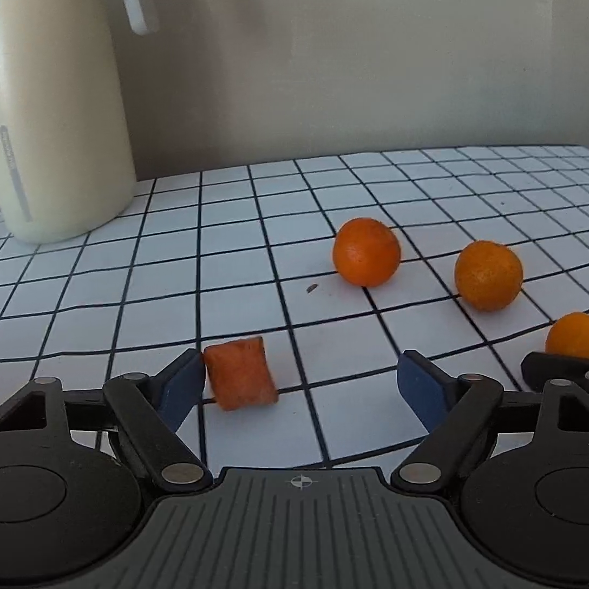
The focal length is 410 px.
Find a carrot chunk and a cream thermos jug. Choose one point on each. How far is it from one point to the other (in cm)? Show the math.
Carrot chunk: pixel (240, 377), depth ≈ 15.5 cm
Cream thermos jug: pixel (45, 77), depth ≈ 23.0 cm
Gap across the image ≈ 24.2 cm
Depth gap = 23.0 − 15.5 = 7.5 cm
Distance = √(gap across the image² + depth gap²) = √(24.2² + 7.5²) = 25.3 cm
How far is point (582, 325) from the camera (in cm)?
15.1
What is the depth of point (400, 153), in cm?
42.4
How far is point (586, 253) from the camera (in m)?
0.255
